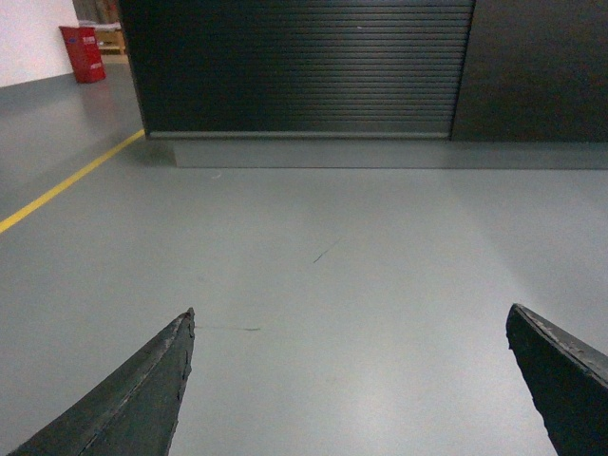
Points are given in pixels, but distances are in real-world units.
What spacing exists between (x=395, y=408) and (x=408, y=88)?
49.31 inches

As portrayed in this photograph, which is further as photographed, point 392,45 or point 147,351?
point 392,45

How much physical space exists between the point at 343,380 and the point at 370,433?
4.71 inches

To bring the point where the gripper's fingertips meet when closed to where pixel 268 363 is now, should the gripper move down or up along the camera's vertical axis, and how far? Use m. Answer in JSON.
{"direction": "down", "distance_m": 0.246}

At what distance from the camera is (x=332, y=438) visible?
0.663m

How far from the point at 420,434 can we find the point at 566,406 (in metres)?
0.684

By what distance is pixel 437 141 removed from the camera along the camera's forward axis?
1.639 metres

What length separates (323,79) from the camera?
1.522 m

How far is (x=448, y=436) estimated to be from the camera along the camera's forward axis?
66.4cm

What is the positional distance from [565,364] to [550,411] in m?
0.013

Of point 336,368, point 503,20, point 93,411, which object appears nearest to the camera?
point 93,411

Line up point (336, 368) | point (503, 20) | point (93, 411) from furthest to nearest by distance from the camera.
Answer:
point (503, 20), point (336, 368), point (93, 411)

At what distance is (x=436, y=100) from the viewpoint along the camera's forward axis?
1546mm

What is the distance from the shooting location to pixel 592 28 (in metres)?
1.392

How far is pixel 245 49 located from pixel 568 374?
1624 millimetres

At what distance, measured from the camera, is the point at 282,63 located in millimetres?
1498

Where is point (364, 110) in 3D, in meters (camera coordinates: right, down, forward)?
(0.221, -0.522, 1.578)

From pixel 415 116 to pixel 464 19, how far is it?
0.378m

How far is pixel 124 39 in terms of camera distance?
1.448m

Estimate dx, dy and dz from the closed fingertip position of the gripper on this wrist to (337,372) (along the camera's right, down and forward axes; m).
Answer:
(0.046, 0.259, 0.681)

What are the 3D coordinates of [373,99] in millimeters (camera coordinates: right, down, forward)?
(257, -561, 1553)

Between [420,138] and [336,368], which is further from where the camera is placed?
[420,138]

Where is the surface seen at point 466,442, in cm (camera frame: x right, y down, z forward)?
(26.9, 35.7, 65.4)

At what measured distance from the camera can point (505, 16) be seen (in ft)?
4.532

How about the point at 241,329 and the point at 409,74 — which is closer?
the point at 241,329

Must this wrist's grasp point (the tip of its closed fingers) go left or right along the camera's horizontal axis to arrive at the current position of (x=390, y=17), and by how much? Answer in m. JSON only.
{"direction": "right", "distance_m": 0.288}

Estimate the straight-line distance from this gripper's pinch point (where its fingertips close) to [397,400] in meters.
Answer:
0.708
